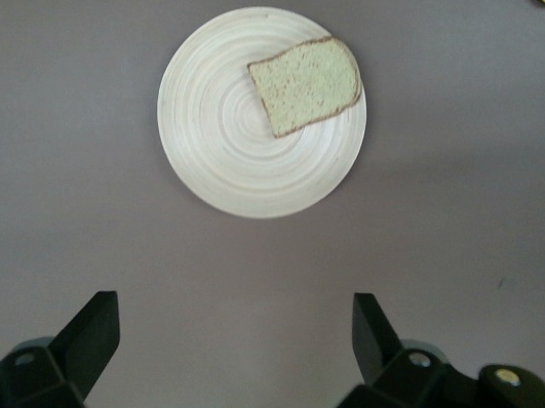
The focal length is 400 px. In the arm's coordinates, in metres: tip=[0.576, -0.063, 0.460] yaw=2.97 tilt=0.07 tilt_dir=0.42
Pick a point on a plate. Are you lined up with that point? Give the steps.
Plate: at (254, 174)
Going straight down, the gripper lands at: (272, 169)
Offset right in the picture ≈ -0.028 m
Offset up in the picture ≈ -0.009 m
Picture right, in the arm's axes = (cos(yaw), sin(yaw)) = (cos(2.97), sin(2.97)) = (-0.985, 0.171)
Picture up, in the arm's axes = (-sin(yaw), cos(yaw)) = (-0.171, -0.985)
Move = offset right × picture right + offset up × picture up = -0.028 × (-0.985, 0.171) + (-0.009) × (-0.171, -0.985) = (0.029, 0.004) m
New position = tip + move = (0.576, -0.063) + (0.029, 0.004) = (0.605, -0.059) m
Distance to move = √(0.029² + 0.004²) = 0.029 m
Lined up (within 0.02 m)? 0.029 ≥ 0.02, so no
